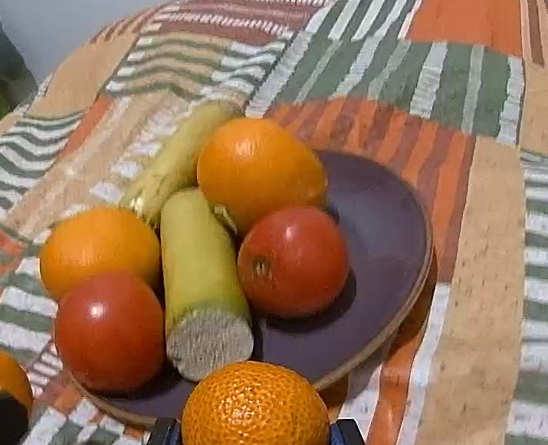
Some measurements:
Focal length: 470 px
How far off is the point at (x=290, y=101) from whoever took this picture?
38.1 cm
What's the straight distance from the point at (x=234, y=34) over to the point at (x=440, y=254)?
36.9 cm
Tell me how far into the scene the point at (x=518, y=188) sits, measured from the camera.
24.4 cm
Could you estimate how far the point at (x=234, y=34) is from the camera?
48.8 cm
